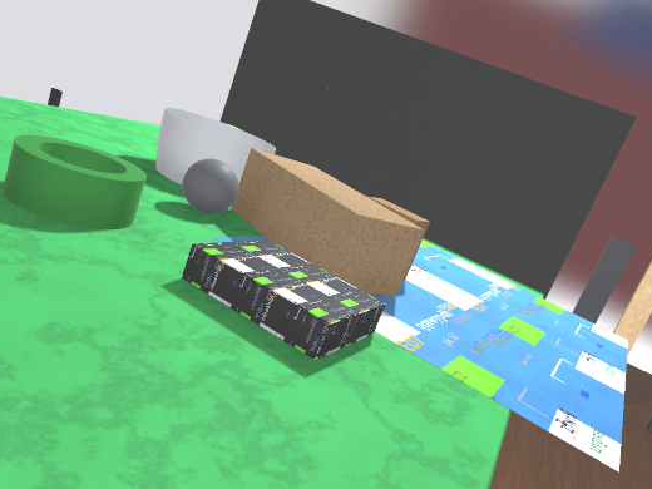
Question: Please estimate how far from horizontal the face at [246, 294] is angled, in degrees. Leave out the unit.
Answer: 90

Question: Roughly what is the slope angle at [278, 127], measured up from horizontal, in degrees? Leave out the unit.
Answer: 90

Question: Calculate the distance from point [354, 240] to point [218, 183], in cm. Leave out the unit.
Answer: 19

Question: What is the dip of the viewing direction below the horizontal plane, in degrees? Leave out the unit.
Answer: 14

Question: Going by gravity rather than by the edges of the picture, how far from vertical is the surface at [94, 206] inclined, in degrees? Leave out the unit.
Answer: 0

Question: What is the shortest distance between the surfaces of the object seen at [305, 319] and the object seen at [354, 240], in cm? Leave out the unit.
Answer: 5

